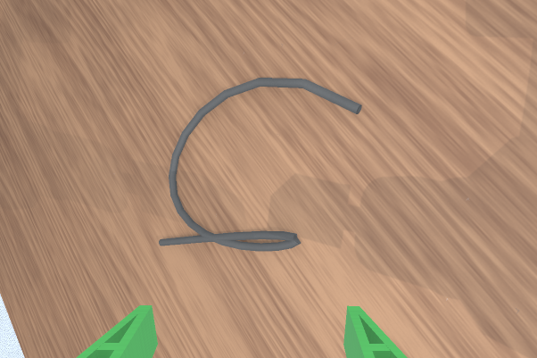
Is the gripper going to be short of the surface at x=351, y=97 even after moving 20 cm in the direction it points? nope
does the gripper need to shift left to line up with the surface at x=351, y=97 nope
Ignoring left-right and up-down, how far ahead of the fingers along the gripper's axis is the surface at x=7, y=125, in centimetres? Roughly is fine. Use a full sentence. Along where the gripper points, the separation between its tips and the surface at x=7, y=125 is 29 cm.
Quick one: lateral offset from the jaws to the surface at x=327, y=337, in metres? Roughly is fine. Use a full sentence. The TCP must translate sideways to align with the surface at x=327, y=337, by 0.04 m right.
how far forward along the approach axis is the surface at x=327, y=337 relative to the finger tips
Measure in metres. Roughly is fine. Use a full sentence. In the gripper's forward direction, the gap from the tips to the surface at x=327, y=337 measures 0.06 m.
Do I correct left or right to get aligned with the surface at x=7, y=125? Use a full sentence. To reach the surface at x=7, y=125, the hand has to go left.
